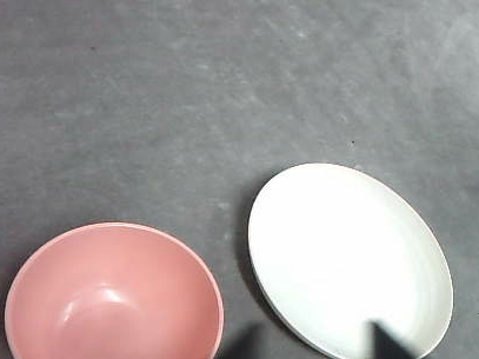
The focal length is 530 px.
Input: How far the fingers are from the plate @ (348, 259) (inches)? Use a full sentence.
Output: The Euclidean distance from the gripper fingertips to the plate @ (348, 259) is 14.1 in.
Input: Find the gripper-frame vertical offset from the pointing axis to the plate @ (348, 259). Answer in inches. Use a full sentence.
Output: The gripper's vertical error to the plate @ (348, 259), expressed in its own frame, is 5.5 in down.
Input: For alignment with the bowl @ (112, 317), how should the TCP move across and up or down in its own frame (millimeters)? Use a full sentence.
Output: In the gripper's own frame, pointing the fingers straight at the bowl @ (112, 317) calls for a shift of 136 mm left and 120 mm down.
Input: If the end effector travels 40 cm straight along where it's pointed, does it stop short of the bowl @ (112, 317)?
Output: No.
